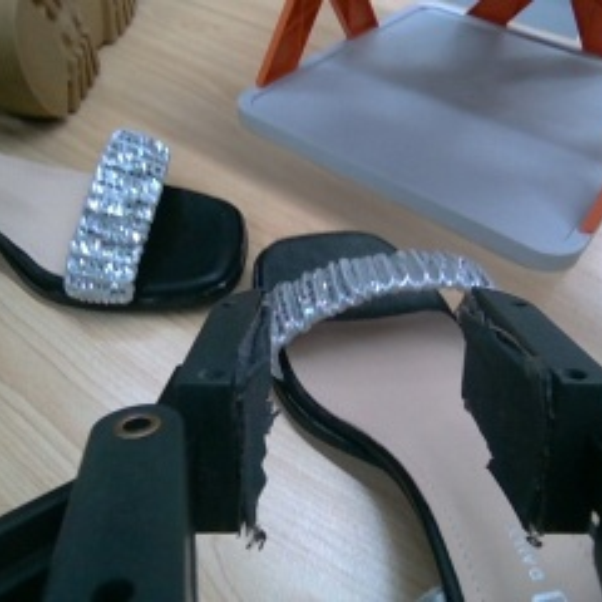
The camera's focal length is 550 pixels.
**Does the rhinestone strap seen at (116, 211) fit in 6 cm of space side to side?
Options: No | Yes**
Yes

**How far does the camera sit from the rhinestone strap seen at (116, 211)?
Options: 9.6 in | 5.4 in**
9.6 in

